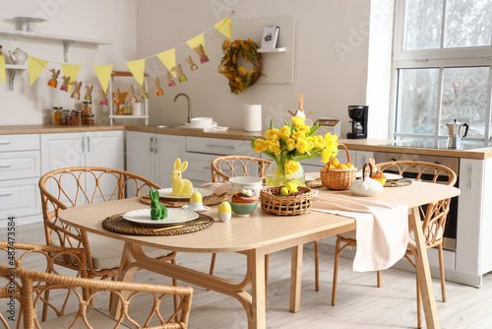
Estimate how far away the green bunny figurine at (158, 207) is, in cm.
170.2
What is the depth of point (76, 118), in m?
4.846
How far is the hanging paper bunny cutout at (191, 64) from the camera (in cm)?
449.4
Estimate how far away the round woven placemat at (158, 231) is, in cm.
164.2
